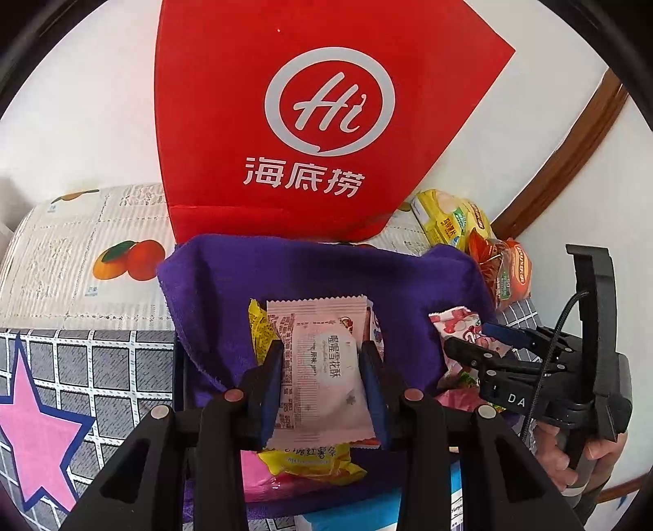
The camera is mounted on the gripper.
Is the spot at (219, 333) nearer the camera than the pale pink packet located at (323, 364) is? No
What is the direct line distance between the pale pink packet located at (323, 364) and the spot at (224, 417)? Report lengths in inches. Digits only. 2.1
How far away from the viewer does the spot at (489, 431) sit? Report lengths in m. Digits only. 0.052
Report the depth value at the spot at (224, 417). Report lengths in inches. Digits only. 2.5
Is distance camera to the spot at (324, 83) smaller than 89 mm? No
